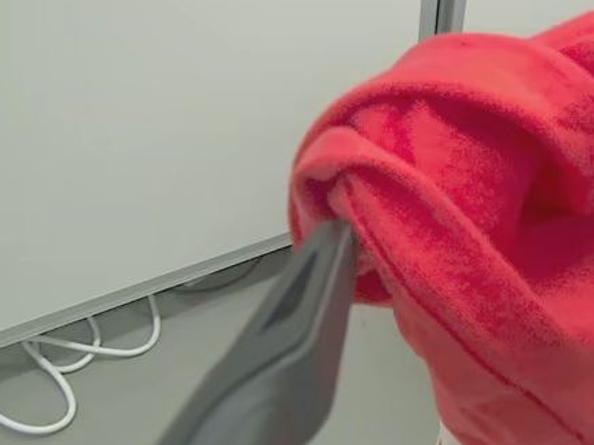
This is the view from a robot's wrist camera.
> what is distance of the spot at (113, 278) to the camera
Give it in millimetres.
806 millimetres
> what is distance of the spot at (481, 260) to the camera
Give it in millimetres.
108 millimetres
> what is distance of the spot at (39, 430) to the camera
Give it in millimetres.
764 millimetres
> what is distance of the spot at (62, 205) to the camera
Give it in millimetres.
734 millimetres
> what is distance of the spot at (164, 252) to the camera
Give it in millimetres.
818 millimetres
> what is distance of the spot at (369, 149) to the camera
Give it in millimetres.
115 millimetres
